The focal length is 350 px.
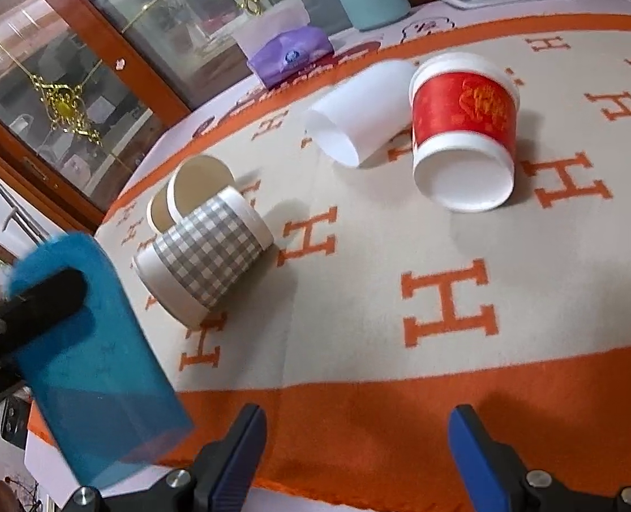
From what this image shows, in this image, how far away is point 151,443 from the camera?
0.113 m

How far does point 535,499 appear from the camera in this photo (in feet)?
0.177

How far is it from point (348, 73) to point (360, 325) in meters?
0.375

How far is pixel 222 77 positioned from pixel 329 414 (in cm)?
87.7

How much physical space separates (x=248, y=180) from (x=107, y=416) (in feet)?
0.928

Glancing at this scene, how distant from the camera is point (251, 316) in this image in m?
0.226

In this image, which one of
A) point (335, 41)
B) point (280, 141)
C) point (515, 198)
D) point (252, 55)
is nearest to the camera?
point (515, 198)

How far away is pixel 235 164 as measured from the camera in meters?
0.405

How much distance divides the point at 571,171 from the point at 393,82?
141 millimetres

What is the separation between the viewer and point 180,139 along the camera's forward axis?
68.6 cm

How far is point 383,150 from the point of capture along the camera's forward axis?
0.263 meters

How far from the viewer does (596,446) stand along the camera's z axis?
84 mm

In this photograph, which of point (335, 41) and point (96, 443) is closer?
point (96, 443)

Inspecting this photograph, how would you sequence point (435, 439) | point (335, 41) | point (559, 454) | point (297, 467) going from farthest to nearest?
point (335, 41) → point (297, 467) → point (435, 439) → point (559, 454)

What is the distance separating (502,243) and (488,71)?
0.103 meters

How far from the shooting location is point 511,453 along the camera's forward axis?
0.073m

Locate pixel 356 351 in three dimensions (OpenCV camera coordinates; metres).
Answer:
(0.020, 0.048, 0.169)

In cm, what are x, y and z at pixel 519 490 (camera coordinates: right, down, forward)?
(4.8, 5.4, 5.7)

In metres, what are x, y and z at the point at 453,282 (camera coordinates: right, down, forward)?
(0.068, 0.012, 0.163)

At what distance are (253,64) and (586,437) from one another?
0.632 metres

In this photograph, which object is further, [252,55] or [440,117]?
[252,55]

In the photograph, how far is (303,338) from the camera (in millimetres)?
192

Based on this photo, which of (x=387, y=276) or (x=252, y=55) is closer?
(x=387, y=276)
